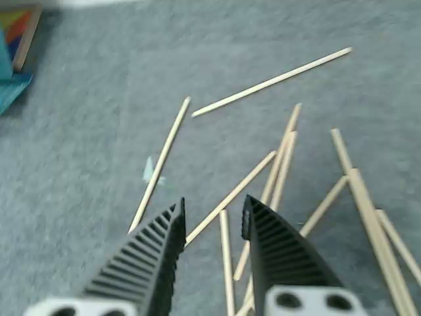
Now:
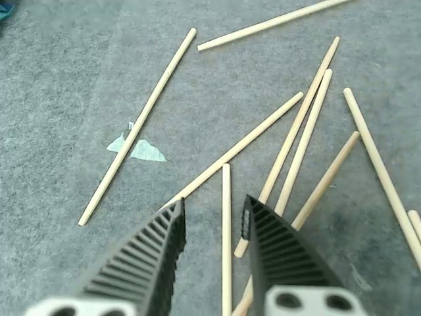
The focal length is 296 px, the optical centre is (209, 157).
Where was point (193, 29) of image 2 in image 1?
[187, 98]
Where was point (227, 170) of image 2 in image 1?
[225, 214]
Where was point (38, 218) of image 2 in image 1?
[83, 259]
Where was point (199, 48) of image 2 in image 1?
[194, 114]
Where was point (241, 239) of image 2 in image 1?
[237, 266]
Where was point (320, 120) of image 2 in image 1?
[289, 171]
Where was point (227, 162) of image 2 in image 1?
[224, 208]
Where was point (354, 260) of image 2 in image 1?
hidden
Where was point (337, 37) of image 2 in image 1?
[299, 103]
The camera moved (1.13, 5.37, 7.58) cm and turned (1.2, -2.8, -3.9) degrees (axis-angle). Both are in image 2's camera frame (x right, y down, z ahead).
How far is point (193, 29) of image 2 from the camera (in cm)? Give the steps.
Same point in image 1: (187, 98)
Lens distortion: small
Corrected for the turn = (187, 98) rotated by (-1.2, 2.8, 3.9) degrees = (205, 104)
Parallax in y = 104 - 29 = 75 px
Pixels from centre = 104 - 157 = -53 px
Depth = (focal length * move down - pixels from centre * move ahead) / parallax = (296 * 5.37 - (-53) * 7.58) / 75 = (1589.52 - (-401.74)) / 75 = 1991.26 / 75 = 26.6 cm
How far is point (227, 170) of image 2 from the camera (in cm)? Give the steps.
Same point in image 1: (225, 214)
Lens distortion: small
Corrected for the turn = (225, 214) rotated by (-1.2, 2.8, 3.9) degrees = (235, 222)
Parallax in y = 222 - 170 = 52 px
Pixels from centre = 222 - 157 = 65 px
Depth = (focal length * move down - pixels from centre * move ahead) / parallax = (296 * 5.37 - 65 * 7.58) / 52 = (1589.52 - 492.7) / 52 = 1096.82 / 52 = 21.1 cm
